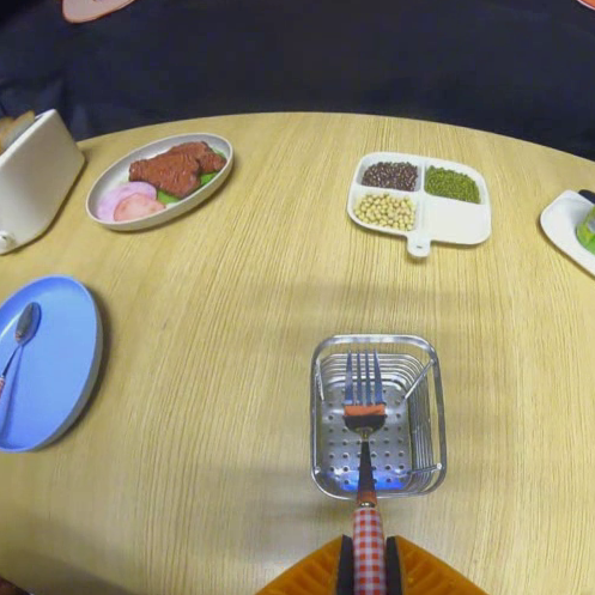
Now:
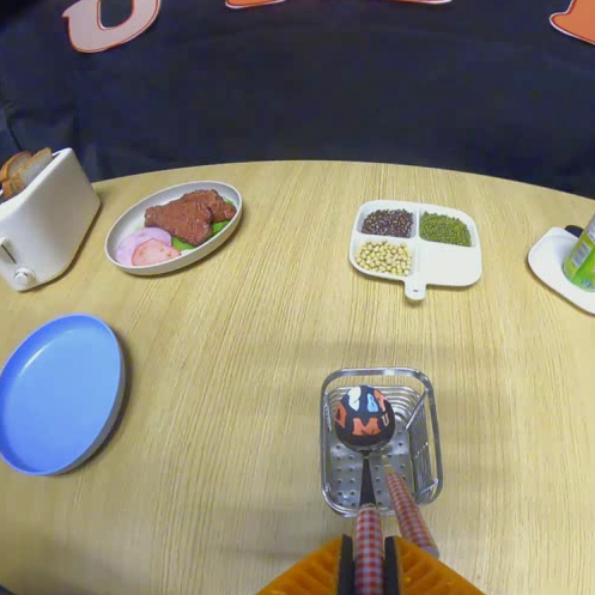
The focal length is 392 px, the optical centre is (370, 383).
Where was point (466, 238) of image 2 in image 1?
[474, 195]
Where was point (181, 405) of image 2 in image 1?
[162, 369]
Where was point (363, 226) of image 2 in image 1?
[363, 178]
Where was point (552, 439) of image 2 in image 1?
[558, 415]
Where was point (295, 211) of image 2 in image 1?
[290, 161]
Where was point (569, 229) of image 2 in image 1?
[583, 193]
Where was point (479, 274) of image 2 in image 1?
[488, 233]
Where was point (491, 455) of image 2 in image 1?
[494, 429]
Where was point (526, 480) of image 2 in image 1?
[529, 458]
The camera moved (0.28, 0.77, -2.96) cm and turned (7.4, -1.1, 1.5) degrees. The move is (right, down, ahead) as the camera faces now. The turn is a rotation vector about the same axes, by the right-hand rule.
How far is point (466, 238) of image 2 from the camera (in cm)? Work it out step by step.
Same point in image 1: (474, 195)
Lens distortion: too large to triangulate
Depth by eye ≈ 45.2 cm
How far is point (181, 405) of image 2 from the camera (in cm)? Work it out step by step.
Same point in image 1: (162, 369)
Lens distortion: too large to triangulate
Depth by eye ≈ 35.1 cm
